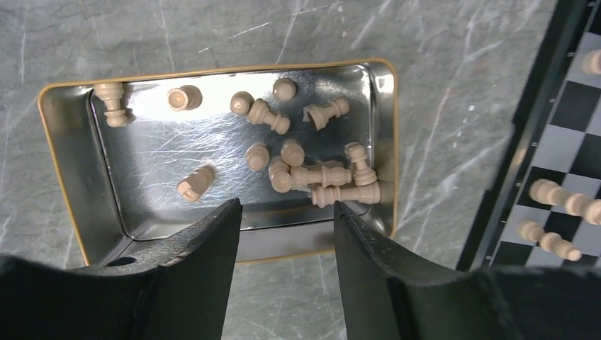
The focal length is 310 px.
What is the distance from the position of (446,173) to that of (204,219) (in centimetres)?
19.8

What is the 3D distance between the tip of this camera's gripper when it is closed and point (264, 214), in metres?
0.09

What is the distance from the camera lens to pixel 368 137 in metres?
0.23

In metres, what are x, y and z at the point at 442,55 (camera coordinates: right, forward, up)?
(0.101, 0.216, 0.083)

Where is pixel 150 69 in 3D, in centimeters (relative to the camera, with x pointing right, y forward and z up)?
(-9.8, 20.0, 6.8)

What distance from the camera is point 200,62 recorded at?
20.2 cm

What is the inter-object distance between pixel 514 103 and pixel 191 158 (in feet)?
0.80

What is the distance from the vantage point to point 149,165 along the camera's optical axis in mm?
216

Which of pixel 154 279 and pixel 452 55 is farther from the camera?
pixel 452 55

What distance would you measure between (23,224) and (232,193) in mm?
154

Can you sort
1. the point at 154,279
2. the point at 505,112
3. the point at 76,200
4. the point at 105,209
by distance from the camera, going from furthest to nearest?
the point at 505,112
the point at 105,209
the point at 76,200
the point at 154,279

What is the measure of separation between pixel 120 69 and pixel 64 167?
73 millimetres

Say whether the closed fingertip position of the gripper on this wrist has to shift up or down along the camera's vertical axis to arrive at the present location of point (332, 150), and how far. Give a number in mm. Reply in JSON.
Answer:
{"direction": "up", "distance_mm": 33}

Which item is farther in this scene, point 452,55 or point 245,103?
point 452,55

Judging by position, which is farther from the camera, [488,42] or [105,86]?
[488,42]

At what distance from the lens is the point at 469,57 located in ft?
0.71

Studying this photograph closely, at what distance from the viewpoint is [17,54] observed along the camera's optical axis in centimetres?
19.1

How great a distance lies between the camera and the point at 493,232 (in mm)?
240

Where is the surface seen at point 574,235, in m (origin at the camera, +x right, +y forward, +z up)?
(0.225, 0.248, -0.052)

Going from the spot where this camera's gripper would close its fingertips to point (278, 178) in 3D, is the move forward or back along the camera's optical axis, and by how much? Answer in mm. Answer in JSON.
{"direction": "forward", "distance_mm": 48}

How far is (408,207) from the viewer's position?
24.5 cm

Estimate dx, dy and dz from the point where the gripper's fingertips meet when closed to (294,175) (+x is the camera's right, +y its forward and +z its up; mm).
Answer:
(3, 58, 15)

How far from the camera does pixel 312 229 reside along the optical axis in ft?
0.79

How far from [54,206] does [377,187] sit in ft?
0.76

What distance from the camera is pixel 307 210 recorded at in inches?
9.25

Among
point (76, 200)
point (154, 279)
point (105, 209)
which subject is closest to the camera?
point (154, 279)

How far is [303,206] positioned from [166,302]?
17.0 centimetres
